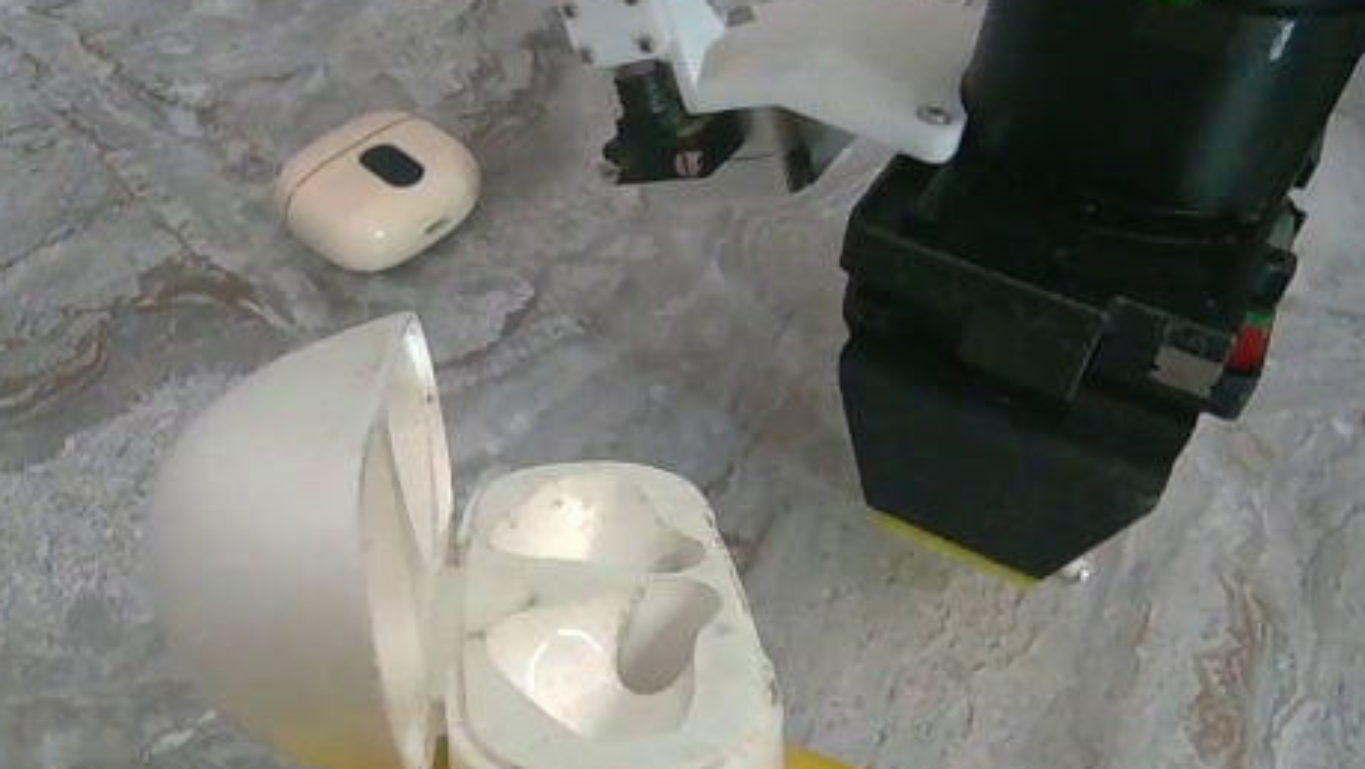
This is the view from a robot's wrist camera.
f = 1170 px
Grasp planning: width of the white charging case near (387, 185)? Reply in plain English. Around 5.2 cm, I'd say.
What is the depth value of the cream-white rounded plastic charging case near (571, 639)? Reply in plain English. 6.8 cm or so.
